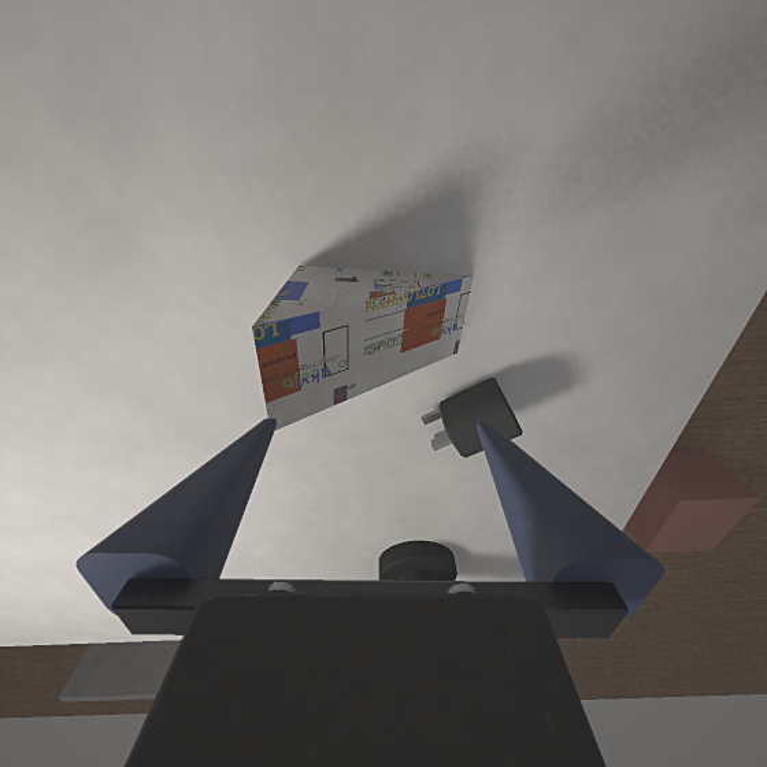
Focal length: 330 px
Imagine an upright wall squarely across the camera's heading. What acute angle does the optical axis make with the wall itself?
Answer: 34°
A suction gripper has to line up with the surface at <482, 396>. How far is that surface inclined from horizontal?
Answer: 89°
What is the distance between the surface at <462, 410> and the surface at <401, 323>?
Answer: 0.081 metres
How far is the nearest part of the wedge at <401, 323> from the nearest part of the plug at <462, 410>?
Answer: 0.028 metres
